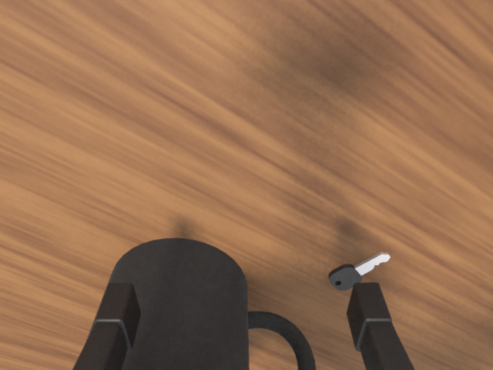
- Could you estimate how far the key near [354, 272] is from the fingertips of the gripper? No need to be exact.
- about 4 in
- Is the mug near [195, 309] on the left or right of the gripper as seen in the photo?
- left
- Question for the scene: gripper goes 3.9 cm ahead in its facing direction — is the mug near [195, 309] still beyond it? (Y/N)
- N
